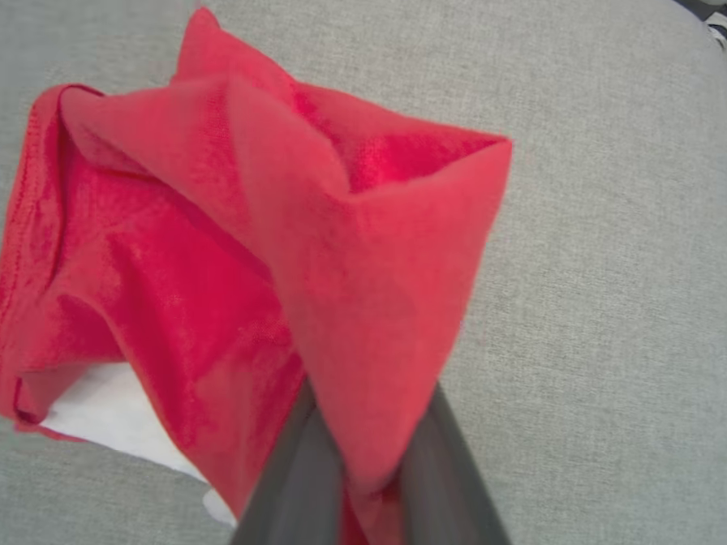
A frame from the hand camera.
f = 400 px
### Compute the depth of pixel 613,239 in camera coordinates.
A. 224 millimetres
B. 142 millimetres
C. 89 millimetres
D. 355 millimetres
A.

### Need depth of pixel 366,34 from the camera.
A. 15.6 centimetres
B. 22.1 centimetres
B.

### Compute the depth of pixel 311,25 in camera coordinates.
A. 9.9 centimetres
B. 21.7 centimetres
B.

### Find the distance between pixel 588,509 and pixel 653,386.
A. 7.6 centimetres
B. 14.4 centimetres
A.

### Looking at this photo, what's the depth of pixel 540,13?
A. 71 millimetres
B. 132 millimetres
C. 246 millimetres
C.

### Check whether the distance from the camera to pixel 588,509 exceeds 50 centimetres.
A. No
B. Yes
A.

